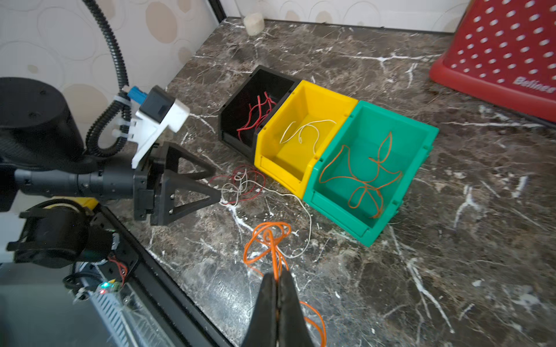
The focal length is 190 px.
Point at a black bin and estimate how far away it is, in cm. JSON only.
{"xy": [265, 80], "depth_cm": 45.4}
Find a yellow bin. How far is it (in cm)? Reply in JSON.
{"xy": [286, 158], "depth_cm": 40.9}
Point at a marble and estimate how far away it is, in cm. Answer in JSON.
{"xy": [452, 281], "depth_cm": 26.4}
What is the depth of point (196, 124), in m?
0.536
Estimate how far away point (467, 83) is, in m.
0.340
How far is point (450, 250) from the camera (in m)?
0.278
